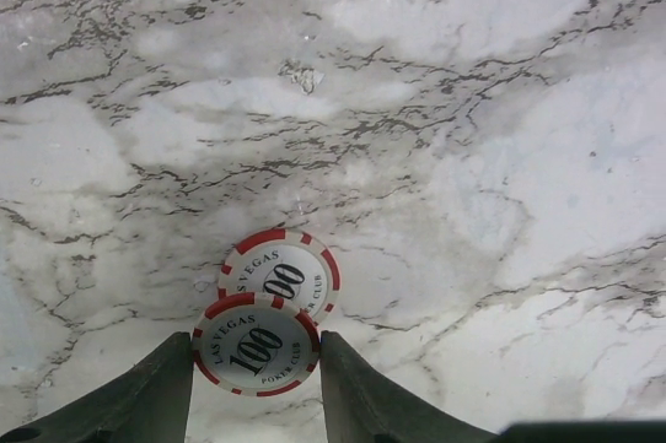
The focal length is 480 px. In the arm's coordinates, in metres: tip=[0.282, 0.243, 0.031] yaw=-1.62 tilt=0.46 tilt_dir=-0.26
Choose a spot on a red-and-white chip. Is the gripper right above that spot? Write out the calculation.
Red-and-white chip: pixel (254, 340)
Where the gripper would land: (256, 344)
Offset right in the image ~ 0.000 m
Offset up in the image ~ 0.001 m
Image right, in the arm's axes = (cos(yaw), sin(yaw)) = (cos(-1.62), sin(-1.62)) = (-0.049, -0.999)
Image up, in the arm's axes = (-sin(yaw), cos(yaw)) = (0.999, -0.049)
Move = offset right * image right + offset up * image up = 0.000 * (-0.049, -0.999) + 0.001 * (0.999, -0.049) = (0.001, 0.000) m
Target = tip + move = (0.282, 0.243) + (0.001, 0.000) = (0.283, 0.243) m
Length of the move = sqrt(0.001**2 + 0.000**2) = 0.001 m
Lined up (within 0.02 m)? 0.001 < 0.02, so yes
